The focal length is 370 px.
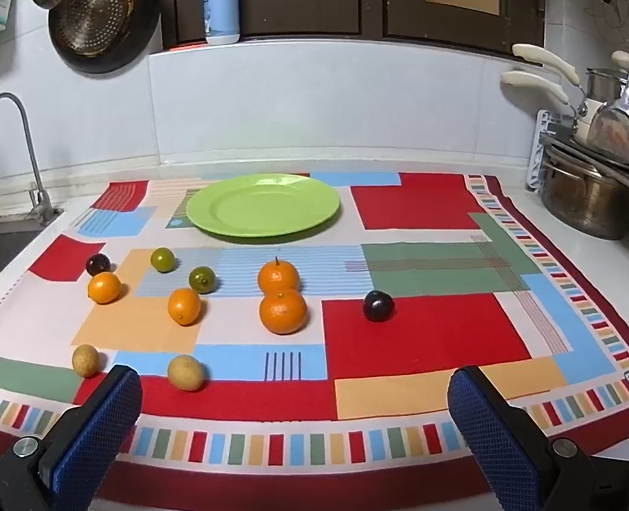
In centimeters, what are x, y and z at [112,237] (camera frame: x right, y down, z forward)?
(-28.4, -2.6, 46.9)

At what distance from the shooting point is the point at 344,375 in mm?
278

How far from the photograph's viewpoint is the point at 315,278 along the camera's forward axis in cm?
39.2

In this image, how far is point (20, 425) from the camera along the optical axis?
0.665ft

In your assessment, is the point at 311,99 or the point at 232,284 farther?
the point at 311,99

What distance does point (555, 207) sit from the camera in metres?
0.55

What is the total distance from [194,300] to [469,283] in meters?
0.29

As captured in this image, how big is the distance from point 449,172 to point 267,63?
1.221ft

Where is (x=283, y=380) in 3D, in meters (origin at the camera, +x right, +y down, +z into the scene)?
(-0.023, 0.096, 0.273)

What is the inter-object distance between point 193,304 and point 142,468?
0.513ft

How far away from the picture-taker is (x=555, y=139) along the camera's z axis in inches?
21.04

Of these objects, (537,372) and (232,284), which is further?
(232,284)

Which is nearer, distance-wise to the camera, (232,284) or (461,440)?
(461,440)

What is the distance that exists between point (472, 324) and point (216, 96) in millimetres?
517

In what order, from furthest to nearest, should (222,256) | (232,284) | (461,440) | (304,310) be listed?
(222,256) → (232,284) → (304,310) → (461,440)

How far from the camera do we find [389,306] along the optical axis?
0.33 meters

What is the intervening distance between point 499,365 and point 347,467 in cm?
16.1

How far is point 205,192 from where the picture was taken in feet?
1.81

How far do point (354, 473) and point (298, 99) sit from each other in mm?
550

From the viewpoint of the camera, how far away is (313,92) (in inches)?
22.61

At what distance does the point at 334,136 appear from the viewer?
61.7 centimetres

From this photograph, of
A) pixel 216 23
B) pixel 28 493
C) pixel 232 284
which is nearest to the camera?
pixel 28 493

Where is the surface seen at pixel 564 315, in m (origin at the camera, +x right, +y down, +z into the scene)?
(0.273, 0.064, 0.333)
